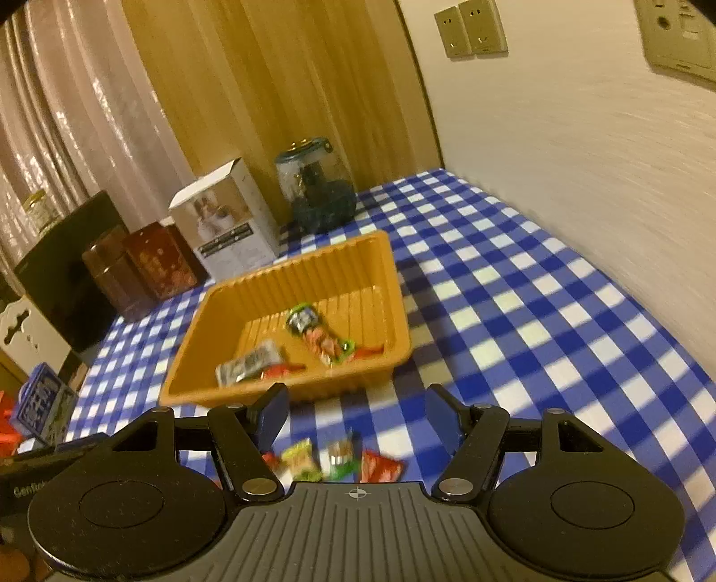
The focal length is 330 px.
(1) Of the surface at (473, 449) and the surface at (515, 297), which has the smaller depth?
Solution: The surface at (473, 449).
(2) Estimate the distance between the camera and the surface at (587, 188). Measure in cm.
Solution: 29.6 centimeters.
(3) Say which is more distant from the camera: the surface at (530, 95) or the surface at (153, 546).
Solution: The surface at (530, 95).
(4) Camera-to-surface at (443, 86) range, in cm?
Solution: 50.7 centimeters.
(5) what's the real distance the surface at (515, 297) to the surface at (104, 251)
Measure in cm.
Solution: 71.8 centimeters.
(6) What's the camera depth reading for the surface at (104, 251), in cm?
Solution: 52.8 centimeters.
